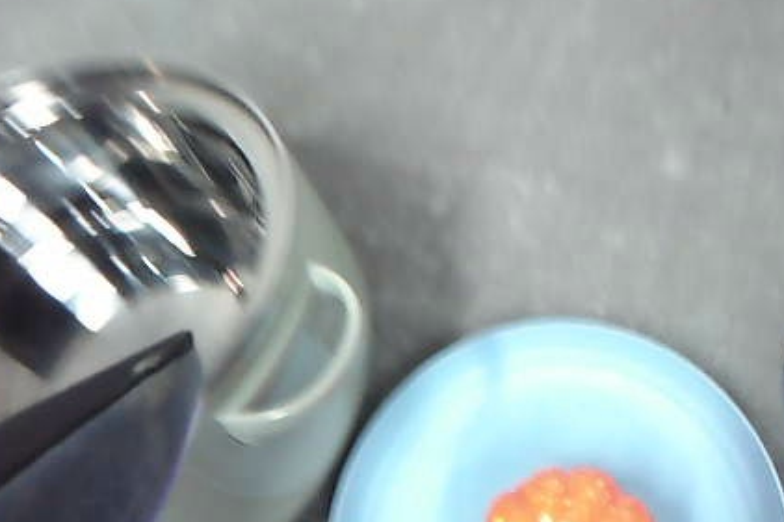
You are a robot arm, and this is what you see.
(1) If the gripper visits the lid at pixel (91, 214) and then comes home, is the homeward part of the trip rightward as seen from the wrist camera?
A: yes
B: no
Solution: A
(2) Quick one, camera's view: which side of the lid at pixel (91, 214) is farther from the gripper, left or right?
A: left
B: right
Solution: A
